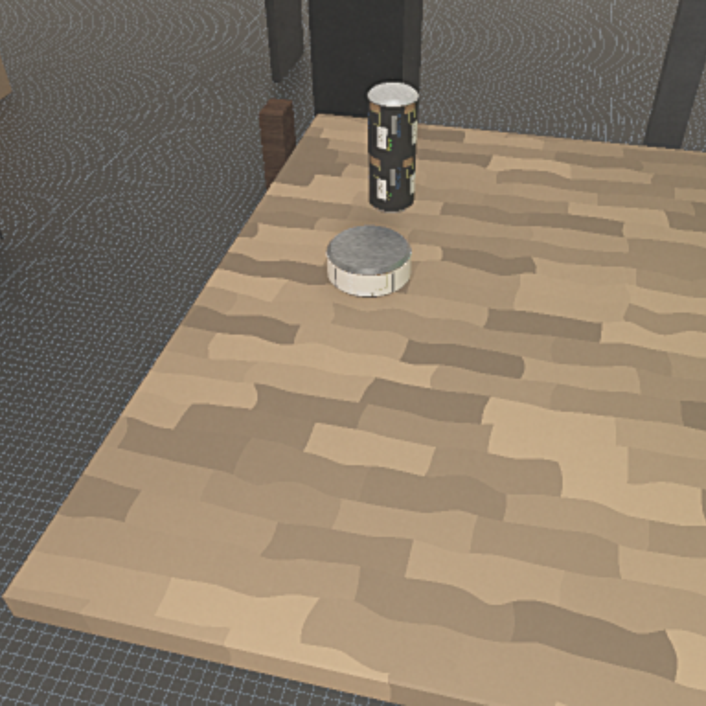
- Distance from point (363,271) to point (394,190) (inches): 6 in
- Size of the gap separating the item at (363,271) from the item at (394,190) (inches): 3 in
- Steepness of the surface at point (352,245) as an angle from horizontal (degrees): 0°
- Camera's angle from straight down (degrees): 48°
